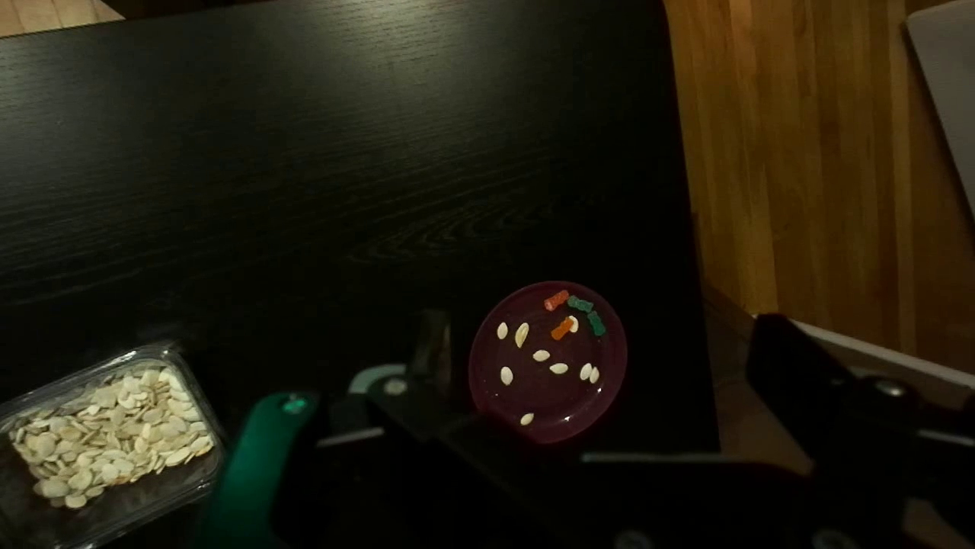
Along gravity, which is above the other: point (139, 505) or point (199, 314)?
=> Point (139, 505)
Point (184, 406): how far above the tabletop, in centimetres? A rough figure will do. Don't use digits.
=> Four centimetres
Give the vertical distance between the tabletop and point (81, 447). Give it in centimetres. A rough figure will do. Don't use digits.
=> Two centimetres
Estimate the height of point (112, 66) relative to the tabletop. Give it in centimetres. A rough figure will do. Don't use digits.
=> Zero centimetres
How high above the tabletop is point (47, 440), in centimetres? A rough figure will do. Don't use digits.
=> Three centimetres
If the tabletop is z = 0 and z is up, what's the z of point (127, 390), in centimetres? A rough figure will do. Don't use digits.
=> Four centimetres
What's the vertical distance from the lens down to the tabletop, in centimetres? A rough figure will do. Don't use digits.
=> Fifty-seven centimetres
